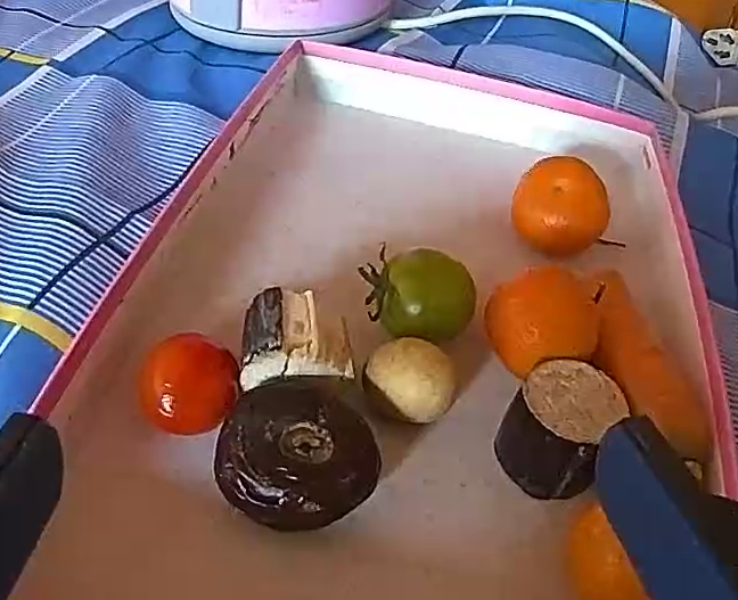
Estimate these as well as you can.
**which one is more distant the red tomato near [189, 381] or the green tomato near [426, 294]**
green tomato

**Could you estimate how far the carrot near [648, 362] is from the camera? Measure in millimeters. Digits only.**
209

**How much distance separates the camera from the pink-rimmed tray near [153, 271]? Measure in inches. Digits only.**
9

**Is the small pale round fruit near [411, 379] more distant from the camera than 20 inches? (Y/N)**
N

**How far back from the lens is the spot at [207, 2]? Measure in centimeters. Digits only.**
36

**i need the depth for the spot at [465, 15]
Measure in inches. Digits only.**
17

